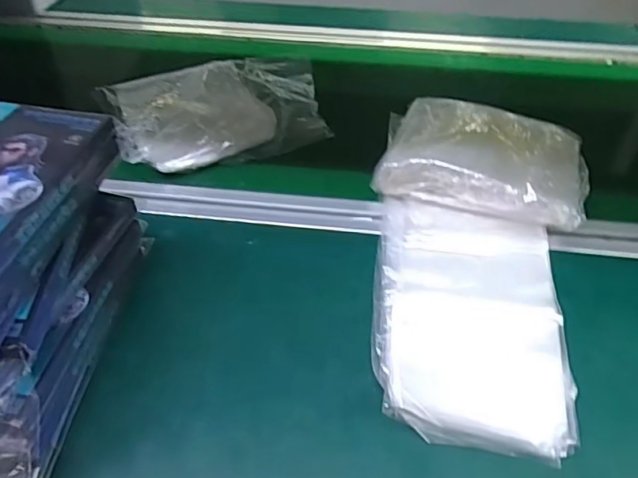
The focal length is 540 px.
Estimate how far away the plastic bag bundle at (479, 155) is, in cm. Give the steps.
Endpoints: (387, 143), (589, 181)
True size ~ 19.2 cm
Size in the image = sqrt((589 - 387)**2 + (181 - 143)**2) = 206 px
Distance from the camera = focal length * true size / size in the image = 540 * 19.2 / 206 = 50.3 cm
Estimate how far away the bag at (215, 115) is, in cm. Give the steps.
Endpoints: (116, 136), (315, 90)
True size ~ 21.2 cm
Size in the image = sqrt((315 - 116)**2 + (136 - 90)**2) = 204 px
Distance from the camera = focal length * true size / size in the image = 540 * 21.2 / 204 = 56.1 cm
